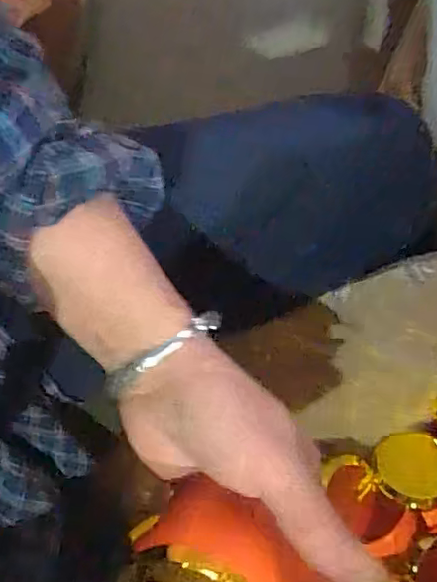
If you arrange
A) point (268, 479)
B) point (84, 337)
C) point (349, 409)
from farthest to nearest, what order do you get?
point (349, 409), point (84, 337), point (268, 479)

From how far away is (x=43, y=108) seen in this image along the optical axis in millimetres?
265

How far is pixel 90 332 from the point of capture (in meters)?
0.278

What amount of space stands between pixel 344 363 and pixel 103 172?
29.8 centimetres

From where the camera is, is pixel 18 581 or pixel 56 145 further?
pixel 18 581

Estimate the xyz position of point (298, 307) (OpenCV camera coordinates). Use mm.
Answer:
(56, 12, 417)

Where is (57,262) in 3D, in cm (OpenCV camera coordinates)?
(-7.4, -1.3, 27.0)

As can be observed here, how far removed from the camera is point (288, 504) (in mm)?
242

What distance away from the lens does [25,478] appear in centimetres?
38.3

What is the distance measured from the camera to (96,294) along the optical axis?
270 millimetres

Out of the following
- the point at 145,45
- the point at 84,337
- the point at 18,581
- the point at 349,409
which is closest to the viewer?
the point at 84,337

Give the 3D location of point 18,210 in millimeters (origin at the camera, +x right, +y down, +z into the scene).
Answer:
(-88, -35, 258)

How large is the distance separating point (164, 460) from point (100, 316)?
0.078 m

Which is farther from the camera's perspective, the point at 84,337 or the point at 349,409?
the point at 349,409

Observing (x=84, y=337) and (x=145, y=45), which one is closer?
(x=84, y=337)

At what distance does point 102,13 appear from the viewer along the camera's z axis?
1.366 metres

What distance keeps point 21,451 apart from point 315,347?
0.760 ft

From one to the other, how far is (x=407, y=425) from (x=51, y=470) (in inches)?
14.94

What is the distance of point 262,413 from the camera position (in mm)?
260

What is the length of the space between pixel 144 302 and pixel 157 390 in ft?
0.133

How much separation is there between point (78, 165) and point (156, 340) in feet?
0.282

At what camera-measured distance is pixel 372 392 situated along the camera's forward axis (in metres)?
0.542

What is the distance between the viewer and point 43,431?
1.262 feet
